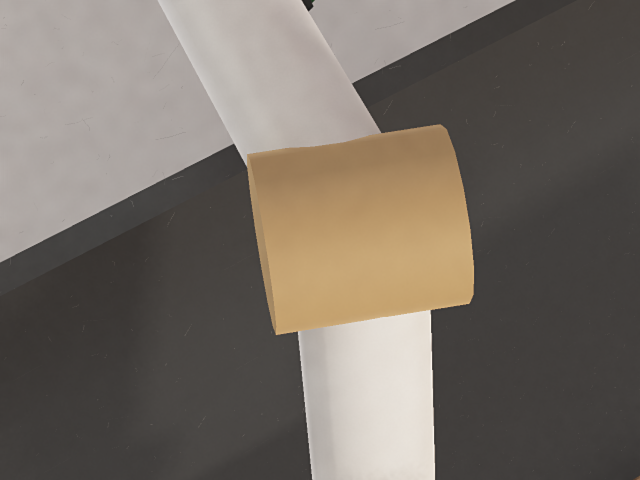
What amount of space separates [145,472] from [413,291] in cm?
62.6

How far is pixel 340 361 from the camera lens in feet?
3.344

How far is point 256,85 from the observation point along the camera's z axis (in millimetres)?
1021

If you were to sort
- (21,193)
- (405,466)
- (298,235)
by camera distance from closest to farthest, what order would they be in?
(298,235), (405,466), (21,193)

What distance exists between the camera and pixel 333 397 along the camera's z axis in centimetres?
104.2

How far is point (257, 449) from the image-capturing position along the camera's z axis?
5.369 feet

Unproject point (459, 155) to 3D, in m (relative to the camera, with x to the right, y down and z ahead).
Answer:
(0.094, -0.057, 1.410)

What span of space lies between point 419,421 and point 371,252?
146 millimetres

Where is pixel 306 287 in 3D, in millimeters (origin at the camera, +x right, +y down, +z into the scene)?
(-6, 22, 957)

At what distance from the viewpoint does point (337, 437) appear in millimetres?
1065

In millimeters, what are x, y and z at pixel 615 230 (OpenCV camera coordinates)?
(236, -8, 1676)

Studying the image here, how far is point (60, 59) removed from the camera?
261.6cm

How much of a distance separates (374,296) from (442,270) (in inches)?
1.33

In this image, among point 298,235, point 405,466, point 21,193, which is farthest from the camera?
point 21,193

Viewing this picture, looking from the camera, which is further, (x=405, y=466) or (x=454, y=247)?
(x=405, y=466)

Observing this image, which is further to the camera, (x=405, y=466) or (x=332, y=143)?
(x=405, y=466)

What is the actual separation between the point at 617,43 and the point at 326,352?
0.471 m

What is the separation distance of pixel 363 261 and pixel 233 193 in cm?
33.5

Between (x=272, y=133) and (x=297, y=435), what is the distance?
686 millimetres

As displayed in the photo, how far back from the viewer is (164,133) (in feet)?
8.408

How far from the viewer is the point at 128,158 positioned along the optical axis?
2.546 meters

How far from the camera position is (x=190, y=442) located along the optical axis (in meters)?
1.554
